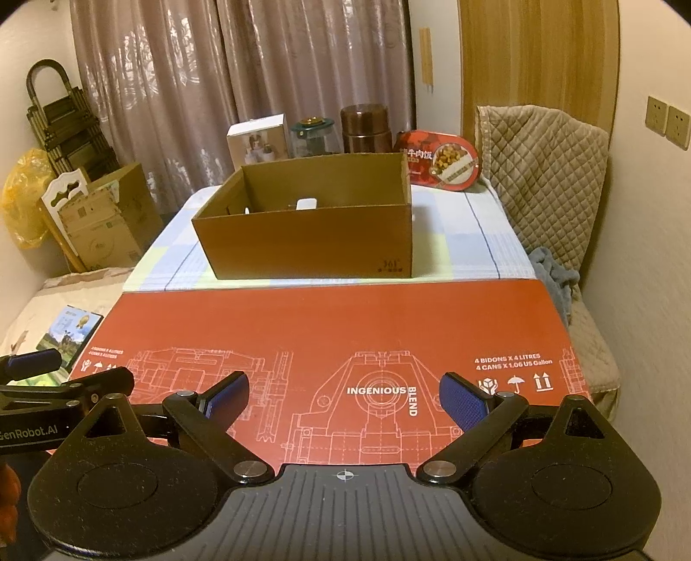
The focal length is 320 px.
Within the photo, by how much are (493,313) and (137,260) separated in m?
1.375

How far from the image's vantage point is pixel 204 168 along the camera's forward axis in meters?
1.651

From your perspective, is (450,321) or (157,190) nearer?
(450,321)

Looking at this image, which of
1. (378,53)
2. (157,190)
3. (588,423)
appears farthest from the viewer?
(157,190)

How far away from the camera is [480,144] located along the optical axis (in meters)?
0.688

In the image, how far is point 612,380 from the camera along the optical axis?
60.2cm

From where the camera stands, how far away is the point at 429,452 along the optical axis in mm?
300

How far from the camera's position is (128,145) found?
150.0cm

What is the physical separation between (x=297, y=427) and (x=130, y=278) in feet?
1.713

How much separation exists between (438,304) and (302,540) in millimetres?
436

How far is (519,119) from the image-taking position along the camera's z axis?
0.623m

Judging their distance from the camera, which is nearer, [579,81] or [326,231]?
[326,231]

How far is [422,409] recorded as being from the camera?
13.31 inches

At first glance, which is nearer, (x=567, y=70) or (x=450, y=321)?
(x=450, y=321)

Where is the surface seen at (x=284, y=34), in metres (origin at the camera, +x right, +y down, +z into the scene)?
(-0.292, -1.281, 1.160)

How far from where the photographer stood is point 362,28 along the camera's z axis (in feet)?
3.592

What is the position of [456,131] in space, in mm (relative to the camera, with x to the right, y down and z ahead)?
(304, -454, 757)

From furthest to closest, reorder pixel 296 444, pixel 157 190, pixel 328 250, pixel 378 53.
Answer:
1. pixel 157 190
2. pixel 378 53
3. pixel 328 250
4. pixel 296 444

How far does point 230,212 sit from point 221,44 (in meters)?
1.263

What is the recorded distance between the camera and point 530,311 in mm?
417

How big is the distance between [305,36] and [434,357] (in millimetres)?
1538

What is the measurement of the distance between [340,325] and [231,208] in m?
0.328

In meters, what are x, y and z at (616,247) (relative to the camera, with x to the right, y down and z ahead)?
(0.817, -0.152, 0.705)
